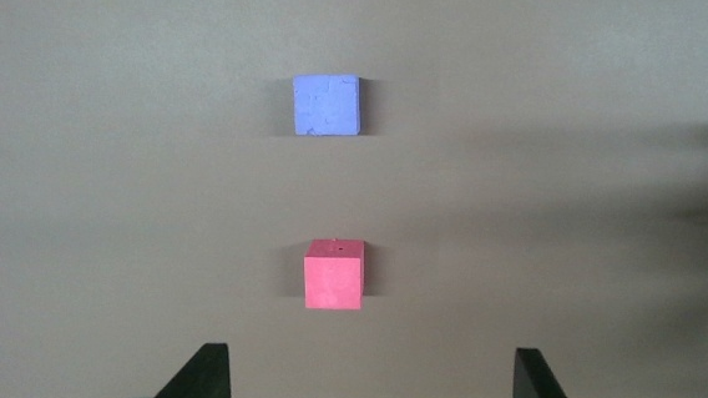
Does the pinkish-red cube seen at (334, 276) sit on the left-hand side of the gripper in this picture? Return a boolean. True
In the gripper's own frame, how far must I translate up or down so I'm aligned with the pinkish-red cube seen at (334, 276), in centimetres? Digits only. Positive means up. -5.8
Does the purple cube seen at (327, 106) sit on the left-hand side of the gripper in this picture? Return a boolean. True
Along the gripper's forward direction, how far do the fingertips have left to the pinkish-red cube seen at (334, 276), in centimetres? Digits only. 34.7
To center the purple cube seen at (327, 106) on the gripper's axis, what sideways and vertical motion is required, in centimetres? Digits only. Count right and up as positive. -6.5, 11.9
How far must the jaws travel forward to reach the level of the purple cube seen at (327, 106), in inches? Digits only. 12.9
